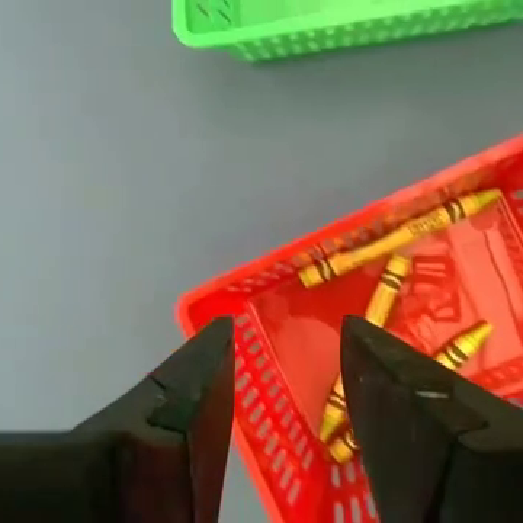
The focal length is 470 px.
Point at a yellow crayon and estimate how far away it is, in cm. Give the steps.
Position in the image: (461, 208)
Edges: (301, 280), (499, 190)
Size in the image = √((499 - 301)² + (280 - 190)²) = 217 px
True size ≈ 9.2 cm
Depth = focal length × true size / size in the image = 470 × 9.2 / 217 = 19.9 cm
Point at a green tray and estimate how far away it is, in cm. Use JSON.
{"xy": [265, 29], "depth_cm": 16.4}
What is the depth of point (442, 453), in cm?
6.4
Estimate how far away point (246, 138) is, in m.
0.23
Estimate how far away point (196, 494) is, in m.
0.06
